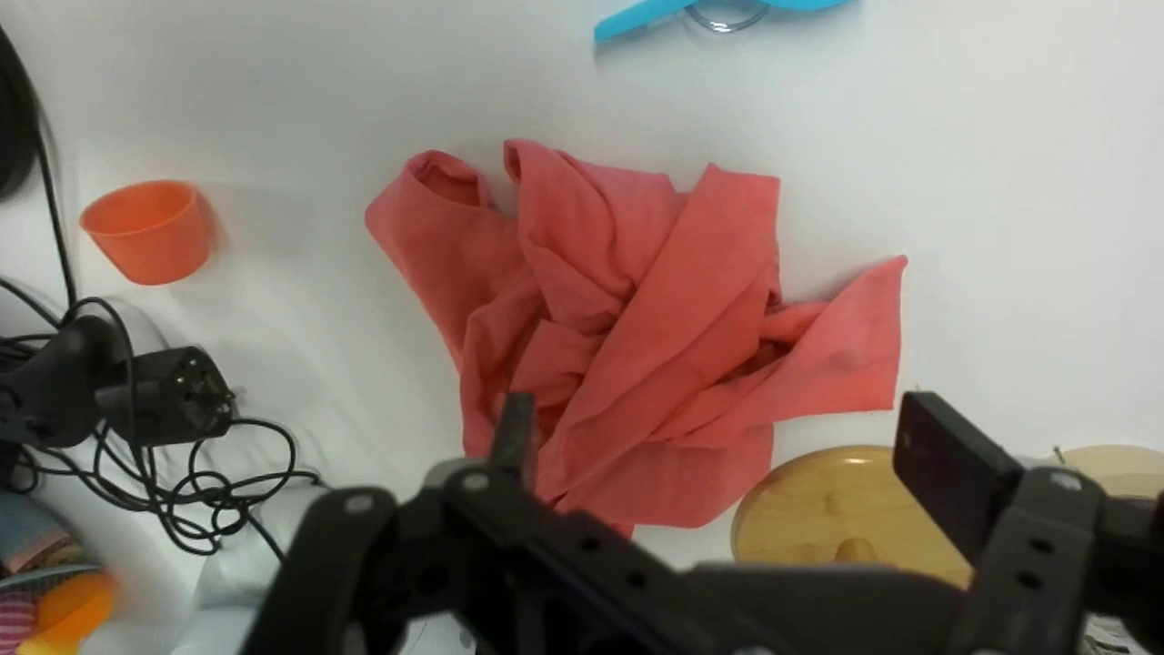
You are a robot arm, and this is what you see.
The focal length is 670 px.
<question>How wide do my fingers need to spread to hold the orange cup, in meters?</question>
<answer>0.061</answer>
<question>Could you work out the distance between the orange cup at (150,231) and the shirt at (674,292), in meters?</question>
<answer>0.285</answer>
